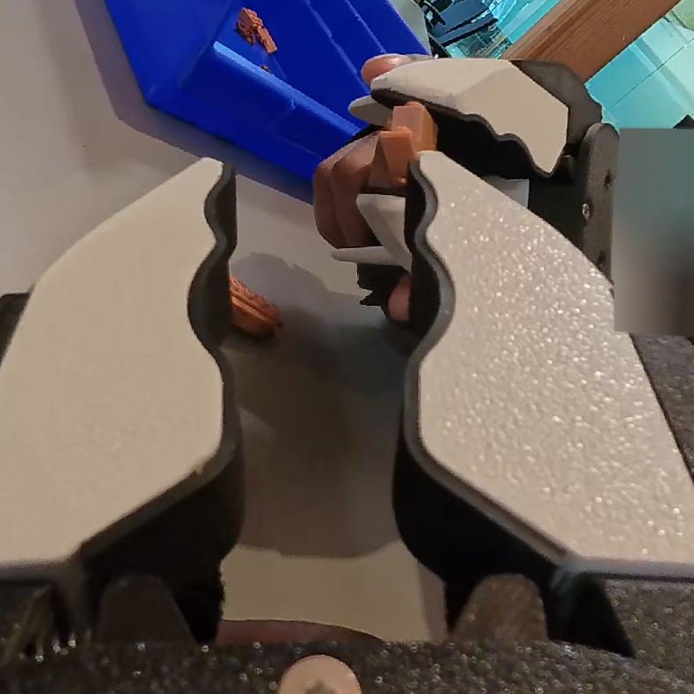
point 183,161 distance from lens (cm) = 34
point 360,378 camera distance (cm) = 34
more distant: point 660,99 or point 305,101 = point 660,99
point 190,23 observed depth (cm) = 32
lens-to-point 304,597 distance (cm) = 23
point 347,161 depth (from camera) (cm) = 27
